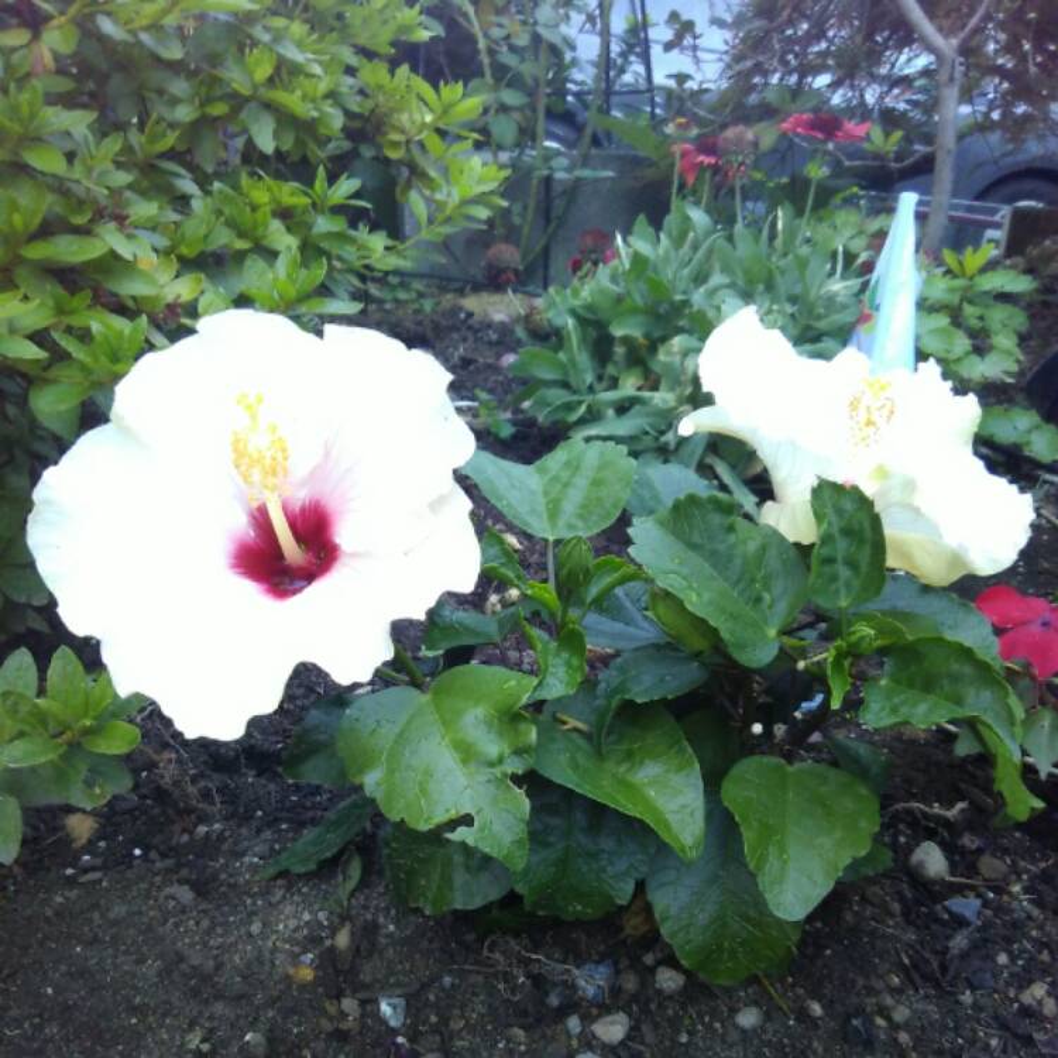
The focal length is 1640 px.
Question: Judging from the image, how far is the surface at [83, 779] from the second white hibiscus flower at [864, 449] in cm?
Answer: 34.6

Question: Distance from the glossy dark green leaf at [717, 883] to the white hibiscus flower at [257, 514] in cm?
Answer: 23.5

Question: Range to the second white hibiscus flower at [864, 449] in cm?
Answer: 65.9

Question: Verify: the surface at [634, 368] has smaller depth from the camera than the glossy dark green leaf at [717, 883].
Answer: No

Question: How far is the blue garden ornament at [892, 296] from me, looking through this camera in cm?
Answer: 100.8

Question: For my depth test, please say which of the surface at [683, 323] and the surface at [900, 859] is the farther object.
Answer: surface at [683, 323]

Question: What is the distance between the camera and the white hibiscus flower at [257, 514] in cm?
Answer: 62.8

